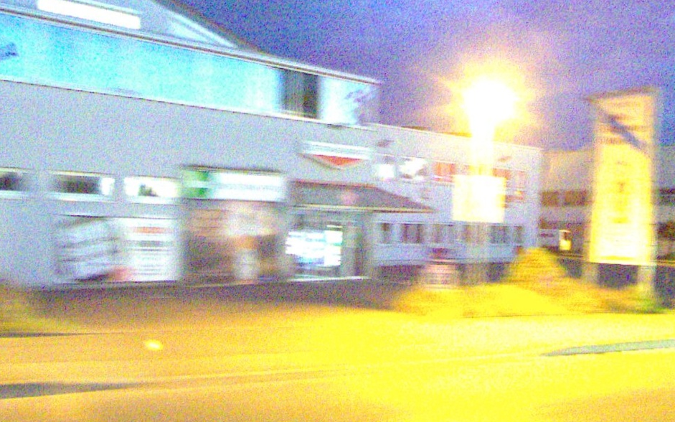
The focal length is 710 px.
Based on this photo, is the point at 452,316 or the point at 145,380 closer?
the point at 145,380

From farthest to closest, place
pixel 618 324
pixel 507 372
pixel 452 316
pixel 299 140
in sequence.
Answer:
pixel 299 140, pixel 618 324, pixel 452 316, pixel 507 372

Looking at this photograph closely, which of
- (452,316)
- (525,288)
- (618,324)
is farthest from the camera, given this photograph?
(525,288)

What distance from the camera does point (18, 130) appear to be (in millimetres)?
17371

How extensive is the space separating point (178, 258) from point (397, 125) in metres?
17.7

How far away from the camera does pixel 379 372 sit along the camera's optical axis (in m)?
9.05

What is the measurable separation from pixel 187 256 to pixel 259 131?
465 cm

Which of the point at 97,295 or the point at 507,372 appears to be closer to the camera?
the point at 507,372

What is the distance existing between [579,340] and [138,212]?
12.4 meters

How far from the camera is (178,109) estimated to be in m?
20.6

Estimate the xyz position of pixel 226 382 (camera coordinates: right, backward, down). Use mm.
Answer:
(-1271, -7864, 1869)

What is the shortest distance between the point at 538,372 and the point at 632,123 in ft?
35.6

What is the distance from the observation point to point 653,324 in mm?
14664

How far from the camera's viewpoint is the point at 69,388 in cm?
694

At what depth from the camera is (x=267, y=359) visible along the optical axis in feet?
30.0

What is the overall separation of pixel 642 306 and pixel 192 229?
12.0 m

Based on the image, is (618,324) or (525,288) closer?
(618,324)

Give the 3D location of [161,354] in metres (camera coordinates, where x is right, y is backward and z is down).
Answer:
(-2.28, -8.89, 1.78)

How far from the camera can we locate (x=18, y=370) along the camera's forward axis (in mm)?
7323

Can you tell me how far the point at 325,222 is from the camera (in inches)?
1071

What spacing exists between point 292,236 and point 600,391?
15874 mm

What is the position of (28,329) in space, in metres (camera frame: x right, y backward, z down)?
(-4.16, -9.08, 1.52)

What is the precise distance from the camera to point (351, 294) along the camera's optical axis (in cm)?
2047
